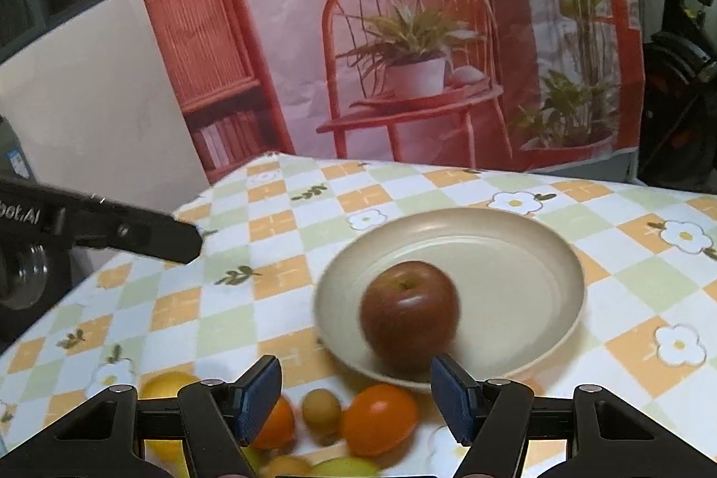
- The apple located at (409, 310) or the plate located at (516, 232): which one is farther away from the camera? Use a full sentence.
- Comparing how far the apple located at (409, 310) and the plate located at (516, 232) are from the camera, the farther is the plate.
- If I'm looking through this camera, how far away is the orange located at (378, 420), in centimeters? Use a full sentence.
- The distance between the lens and the orange located at (378, 420) is 20.6 cm.
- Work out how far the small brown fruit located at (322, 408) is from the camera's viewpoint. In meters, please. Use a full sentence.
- The small brown fruit located at (322, 408) has a depth from the camera of 0.227 m.
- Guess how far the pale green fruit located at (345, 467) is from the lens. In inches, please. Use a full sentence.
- The distance from the camera to the pale green fruit located at (345, 467) is 6.8 in.
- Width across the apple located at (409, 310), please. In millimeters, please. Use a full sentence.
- The real-world width of the apple located at (409, 310) is close to 61 mm.
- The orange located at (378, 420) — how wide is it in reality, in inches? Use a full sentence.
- The real-world width of the orange located at (378, 420) is close to 1.7 in.
